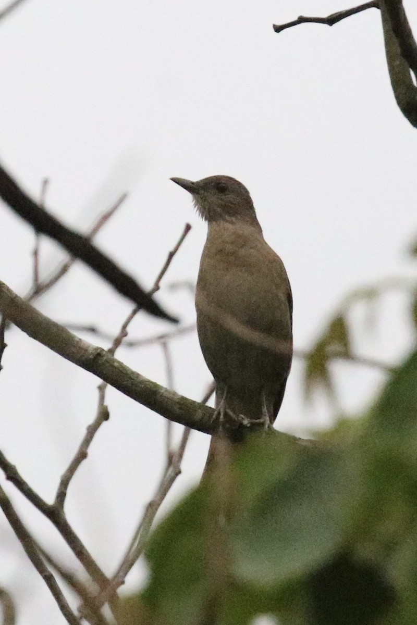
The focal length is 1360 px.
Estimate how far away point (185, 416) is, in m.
1.120
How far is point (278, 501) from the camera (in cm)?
55.4
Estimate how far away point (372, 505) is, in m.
0.547
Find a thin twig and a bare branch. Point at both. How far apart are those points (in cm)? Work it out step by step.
Thin twig: at (151, 512), depth ≈ 102.9 cm
Bare branch: at (102, 388), depth ≈ 113.0 cm
Difference in the image plane ≈ 9.9 cm
Depth difference = 113.0 - 102.9 = 10.1 cm
Distance = √(difference in the image plane² + depth difference²) = √(9.9² + 10.1²) = 14.1 cm
